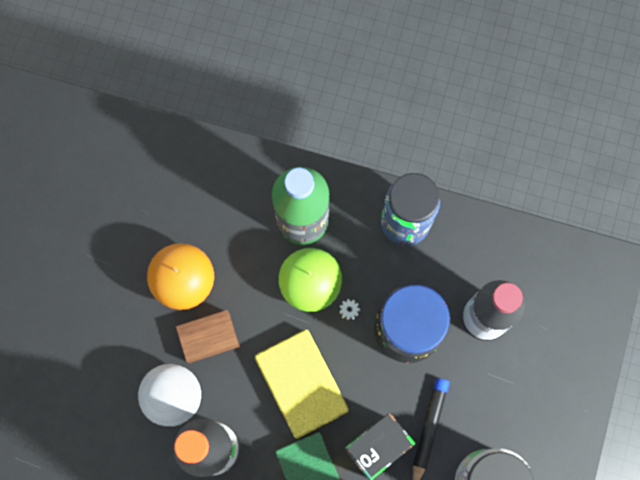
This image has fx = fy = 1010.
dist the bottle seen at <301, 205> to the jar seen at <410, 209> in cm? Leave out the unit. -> 12
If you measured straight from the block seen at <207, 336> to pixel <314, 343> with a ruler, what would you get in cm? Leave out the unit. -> 13
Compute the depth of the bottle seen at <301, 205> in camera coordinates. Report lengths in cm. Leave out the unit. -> 112
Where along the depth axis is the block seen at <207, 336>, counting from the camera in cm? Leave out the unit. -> 121
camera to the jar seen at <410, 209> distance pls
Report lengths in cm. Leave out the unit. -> 113
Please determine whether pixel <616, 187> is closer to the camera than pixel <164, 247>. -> no
